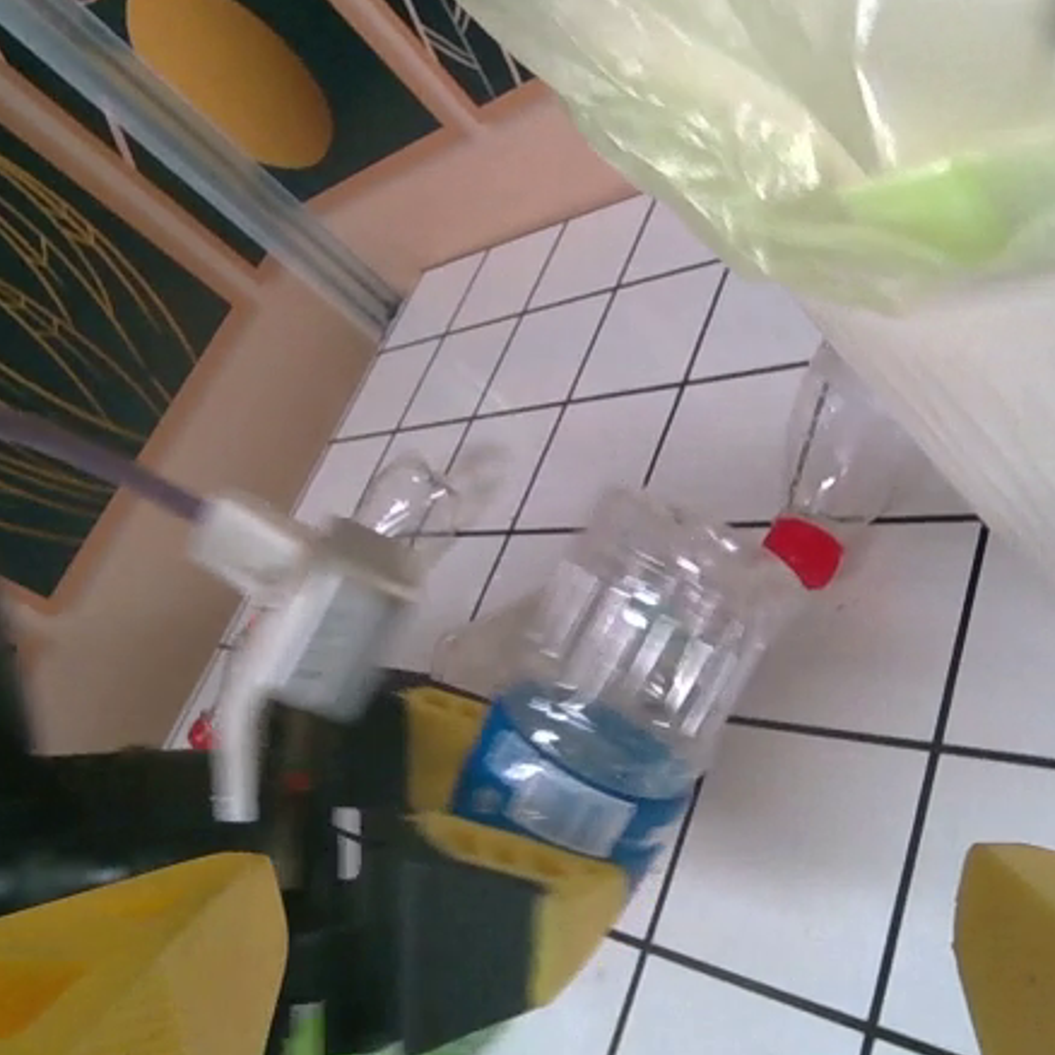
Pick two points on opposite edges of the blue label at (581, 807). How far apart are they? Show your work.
Actual size ≈ 6.0 cm
Endpoints: (470, 755), (662, 845)
Size in the image = √((662 − 470)² + (845 − 755)²) = 212 px
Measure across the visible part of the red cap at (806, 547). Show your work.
Actual size ≈ 3.2 cm
Endpoints: (777, 518), (833, 574)
Size in the image = √((833 − 777)² + (574 − 518)²) = 79 px
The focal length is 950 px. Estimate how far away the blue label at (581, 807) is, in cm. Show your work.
Depth = focal length × actual size / size in the image = 950 × 6.0 / 212 = 26.9 cm
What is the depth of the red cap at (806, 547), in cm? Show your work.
Depth = focal length × actual size / size in the image = 950 × 3.2 / 79 = 38.5 cm
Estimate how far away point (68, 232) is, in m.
0.77
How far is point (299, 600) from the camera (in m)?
0.22
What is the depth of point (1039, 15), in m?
0.10
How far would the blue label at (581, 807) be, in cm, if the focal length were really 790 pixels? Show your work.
Depth = focal length × actual size / size in the image = 790 × 6.0 / 212 = 22.4 cm
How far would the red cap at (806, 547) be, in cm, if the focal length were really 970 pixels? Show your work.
Depth = focal length × actual size / size in the image = 970 × 3.2 / 79 = 39.3 cm
